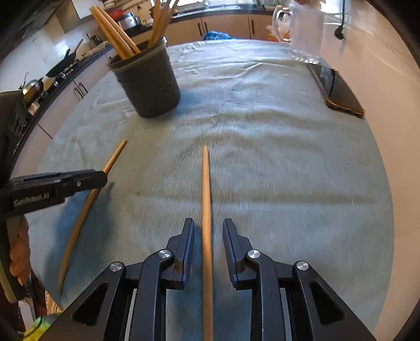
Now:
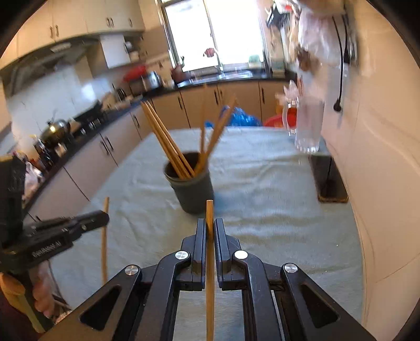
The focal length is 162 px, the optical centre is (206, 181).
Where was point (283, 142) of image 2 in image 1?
[274, 51]
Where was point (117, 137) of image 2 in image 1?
[91, 79]
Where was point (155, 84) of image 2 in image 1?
[132, 24]
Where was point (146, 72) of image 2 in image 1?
[123, 14]
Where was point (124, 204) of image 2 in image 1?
[79, 129]
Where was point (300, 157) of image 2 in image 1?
[296, 64]
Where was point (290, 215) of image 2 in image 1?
[290, 113]
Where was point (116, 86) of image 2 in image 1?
[91, 34]
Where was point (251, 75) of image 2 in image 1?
[240, 8]
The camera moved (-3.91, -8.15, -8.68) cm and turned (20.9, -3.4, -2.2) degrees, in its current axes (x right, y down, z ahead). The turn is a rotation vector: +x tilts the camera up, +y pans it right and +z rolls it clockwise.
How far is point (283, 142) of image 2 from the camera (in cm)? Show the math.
In image 1: (274, 51)
Lens distortion: too large to triangulate
Depth by eye ≈ 45.3 cm
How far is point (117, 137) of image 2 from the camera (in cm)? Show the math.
In image 1: (91, 79)
Lens distortion: too large to triangulate
Depth by eye ≈ 115.0 cm
